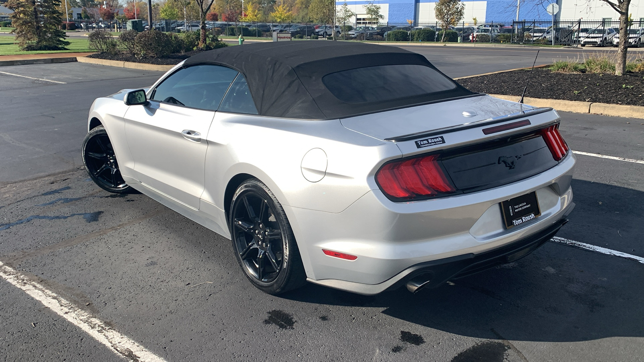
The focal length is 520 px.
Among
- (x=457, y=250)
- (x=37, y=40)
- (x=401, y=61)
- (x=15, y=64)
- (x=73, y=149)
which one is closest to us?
(x=457, y=250)

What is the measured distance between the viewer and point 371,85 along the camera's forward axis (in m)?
3.72

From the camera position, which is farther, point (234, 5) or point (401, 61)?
point (234, 5)

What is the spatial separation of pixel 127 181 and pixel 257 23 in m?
63.1

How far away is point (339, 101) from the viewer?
3.42 metres

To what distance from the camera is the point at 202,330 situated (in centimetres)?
314

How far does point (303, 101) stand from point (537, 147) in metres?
1.52

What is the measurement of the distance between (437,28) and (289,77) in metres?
48.9

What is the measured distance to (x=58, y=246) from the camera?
14.3 ft

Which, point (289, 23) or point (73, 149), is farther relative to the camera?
point (289, 23)

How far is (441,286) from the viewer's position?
361cm

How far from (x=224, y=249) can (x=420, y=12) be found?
75908 millimetres

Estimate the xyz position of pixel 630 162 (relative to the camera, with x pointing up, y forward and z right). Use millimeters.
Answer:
(234, 6566, 3865)

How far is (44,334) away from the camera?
3117 mm

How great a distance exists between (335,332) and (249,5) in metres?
74.4

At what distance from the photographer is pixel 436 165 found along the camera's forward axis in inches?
111

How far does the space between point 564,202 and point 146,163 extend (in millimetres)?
3341

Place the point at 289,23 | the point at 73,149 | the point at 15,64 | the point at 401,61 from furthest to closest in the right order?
the point at 289,23 → the point at 15,64 → the point at 73,149 → the point at 401,61

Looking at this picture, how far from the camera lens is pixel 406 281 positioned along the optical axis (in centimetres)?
281

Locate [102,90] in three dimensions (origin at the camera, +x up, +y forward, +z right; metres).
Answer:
(2.45, 14.13, -5.93)

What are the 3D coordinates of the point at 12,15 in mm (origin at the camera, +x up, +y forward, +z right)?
(8384, 26469, -15619)

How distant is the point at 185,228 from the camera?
4.75 m

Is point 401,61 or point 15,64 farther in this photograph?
point 15,64
